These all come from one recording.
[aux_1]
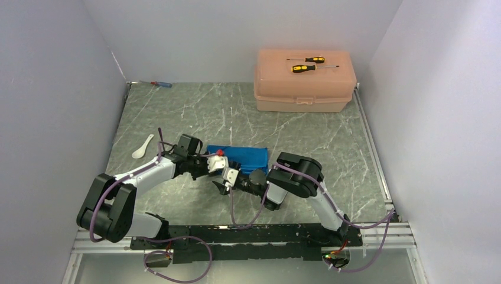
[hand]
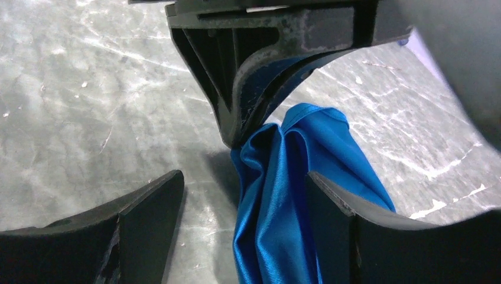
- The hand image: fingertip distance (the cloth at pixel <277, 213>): 1.2 inches
